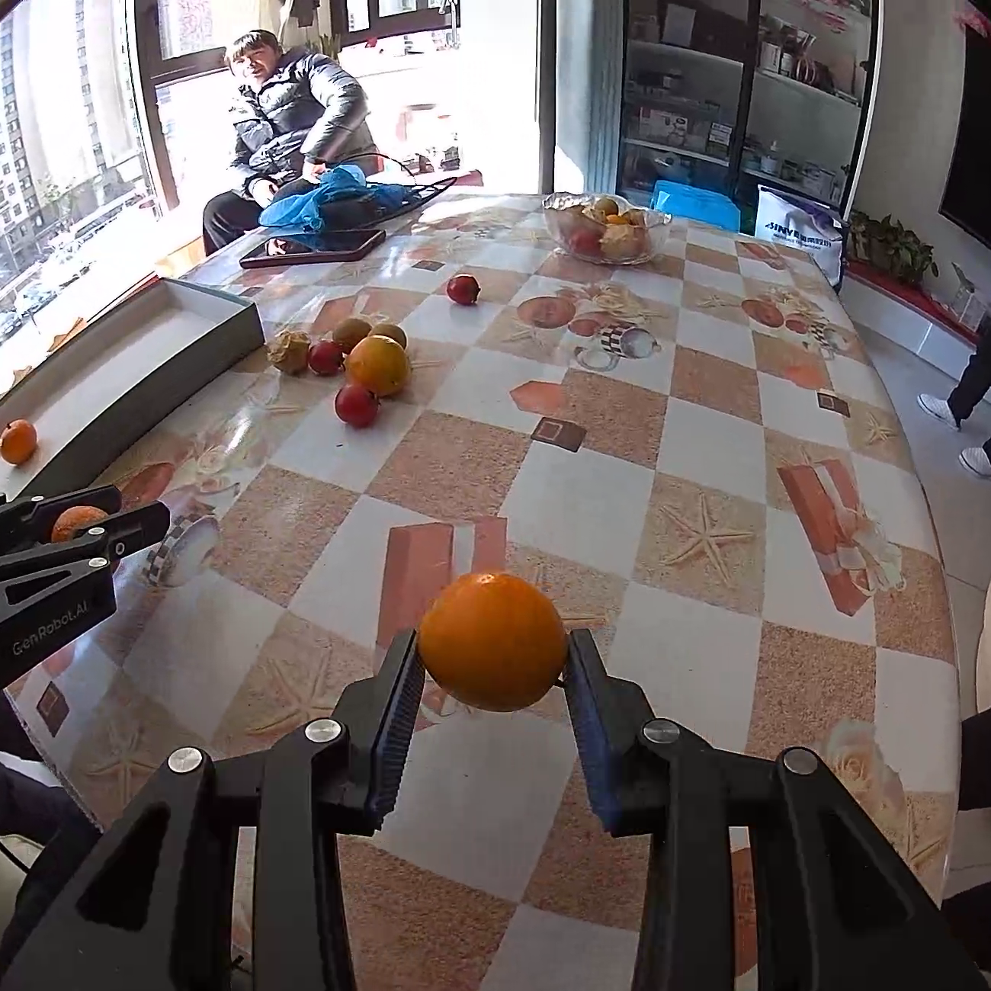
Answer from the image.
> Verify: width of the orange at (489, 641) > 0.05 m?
no
